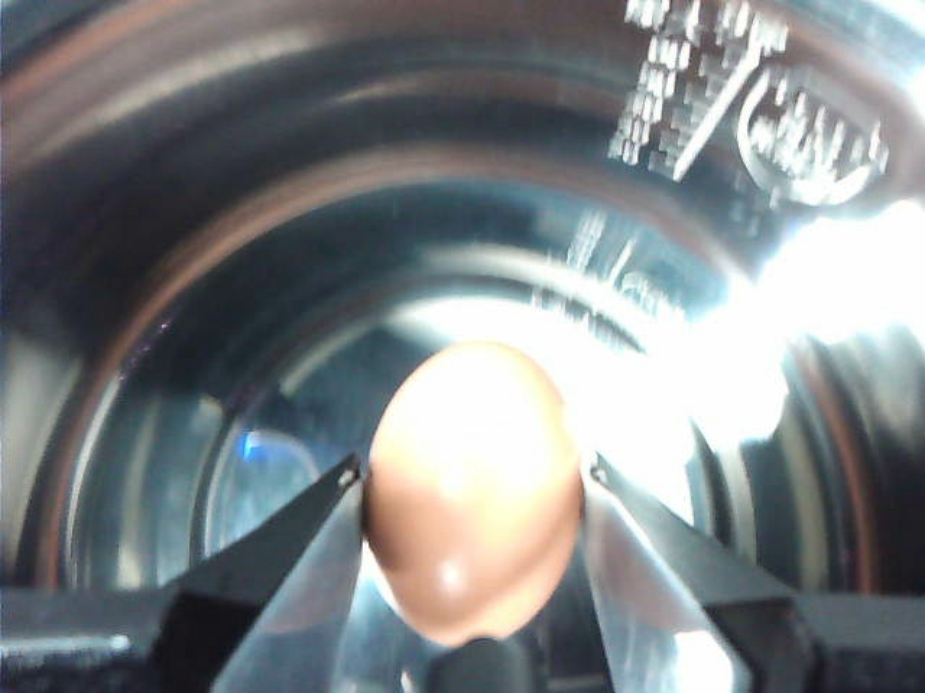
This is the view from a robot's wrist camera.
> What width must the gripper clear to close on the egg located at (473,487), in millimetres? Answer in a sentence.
Edge to edge, the egg located at (473,487) spans 39 millimeters.
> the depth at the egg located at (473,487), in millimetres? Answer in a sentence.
The egg located at (473,487) has a depth from the camera of 106 millimeters.
